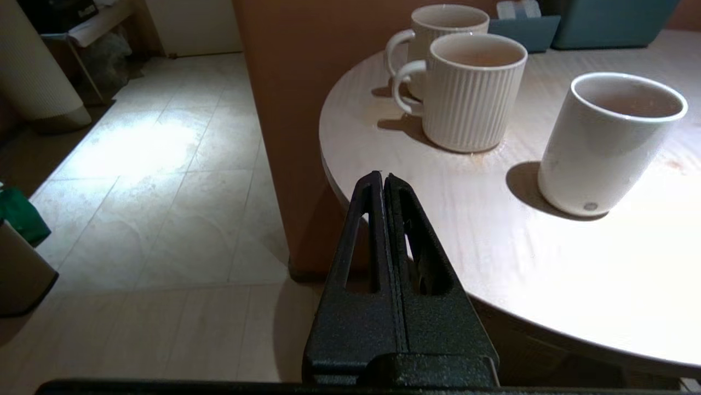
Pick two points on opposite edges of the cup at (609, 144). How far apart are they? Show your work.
Physical size ≈ 7.9 cm
Opposite edges: (560, 109), (645, 170)
Apparent size = √((645 - 560)² + (170 - 109)²) = 105 px
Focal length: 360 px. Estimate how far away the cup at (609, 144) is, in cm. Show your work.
Distance from the camera = focal length · physical size / apparent size = 360 · 7.9 / 105 = 27.1 cm
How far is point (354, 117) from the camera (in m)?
0.439
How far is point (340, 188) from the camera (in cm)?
33.8
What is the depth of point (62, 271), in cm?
119.2
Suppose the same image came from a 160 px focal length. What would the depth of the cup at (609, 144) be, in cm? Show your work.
Distance from the camera = focal length · physical size / apparent size = 160 · 7.9 / 105 = 12.0 cm
